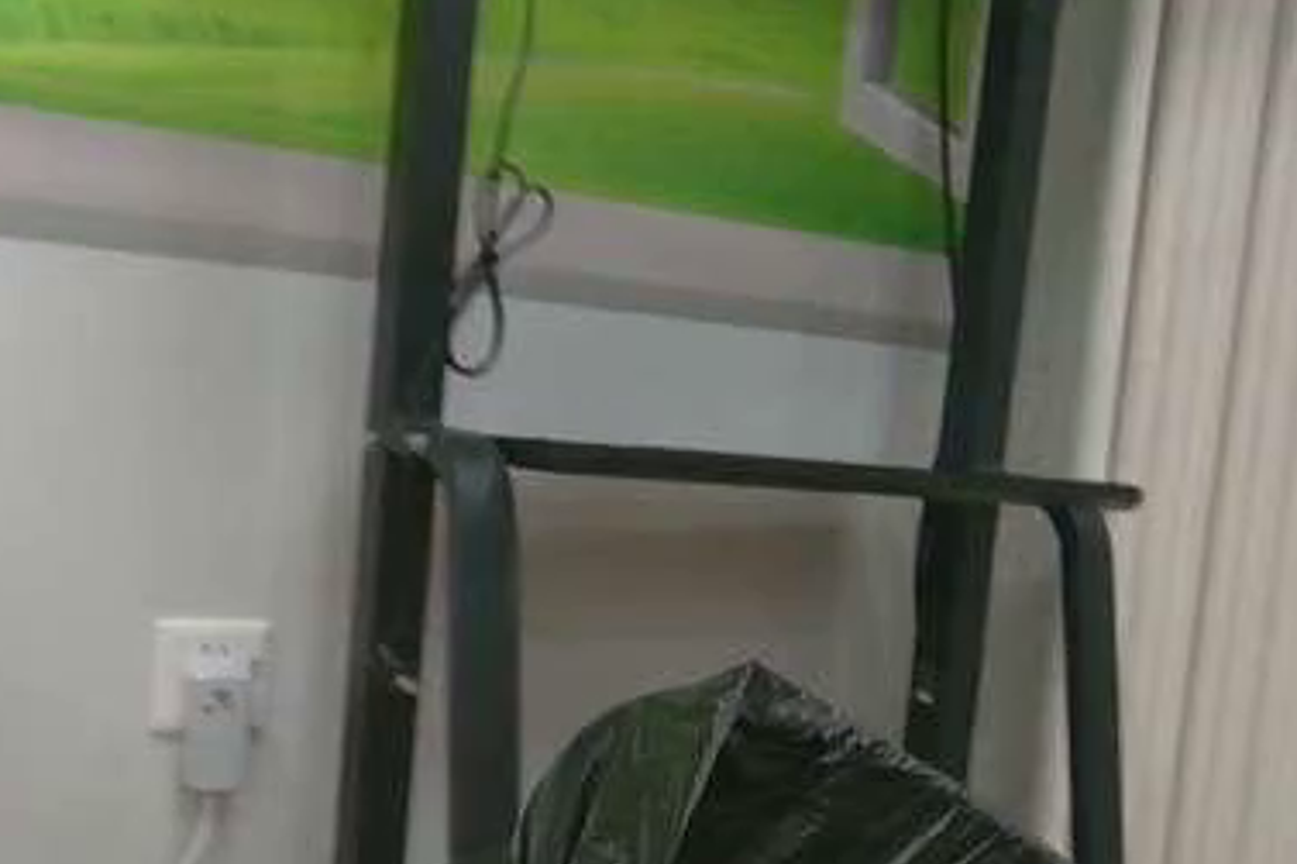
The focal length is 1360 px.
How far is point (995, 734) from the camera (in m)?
1.23
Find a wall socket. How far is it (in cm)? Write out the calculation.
Pixel: (190, 645)
Endpoints: (153, 676), (266, 676)
Size in the image = 266 - 153 = 113 px
Actual size ~ 8.2 cm
Distance = focal length * actual size / size in the image = 1360 * 8.2 / 113 = 98.7 cm
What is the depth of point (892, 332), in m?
1.23
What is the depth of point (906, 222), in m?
1.21
